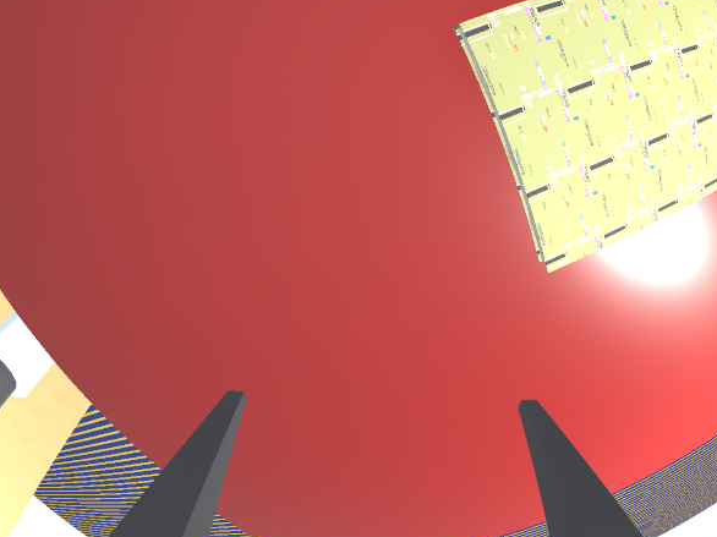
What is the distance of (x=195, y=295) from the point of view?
0.933 ft

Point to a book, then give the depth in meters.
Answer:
(614, 100), 0.191 meters

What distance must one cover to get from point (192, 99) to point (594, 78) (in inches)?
9.79

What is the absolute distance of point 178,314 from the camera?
0.964 ft

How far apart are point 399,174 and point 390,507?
0.395 metres

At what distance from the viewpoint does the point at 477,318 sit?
286 millimetres

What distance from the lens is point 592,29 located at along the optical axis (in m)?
0.173

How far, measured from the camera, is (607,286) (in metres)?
0.271

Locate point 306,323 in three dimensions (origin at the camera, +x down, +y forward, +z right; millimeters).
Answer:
(42, 292, -39)

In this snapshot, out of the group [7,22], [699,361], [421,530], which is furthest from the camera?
[421,530]

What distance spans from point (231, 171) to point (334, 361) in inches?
6.53

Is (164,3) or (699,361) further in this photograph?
(699,361)

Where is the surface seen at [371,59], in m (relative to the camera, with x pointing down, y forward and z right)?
(-0.122, 0.206, 0.008)

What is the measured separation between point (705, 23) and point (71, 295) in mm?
555

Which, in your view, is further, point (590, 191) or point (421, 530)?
point (421, 530)

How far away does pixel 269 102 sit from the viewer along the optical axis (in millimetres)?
219

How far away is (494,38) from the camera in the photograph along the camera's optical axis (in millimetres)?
182

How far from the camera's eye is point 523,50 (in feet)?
0.602
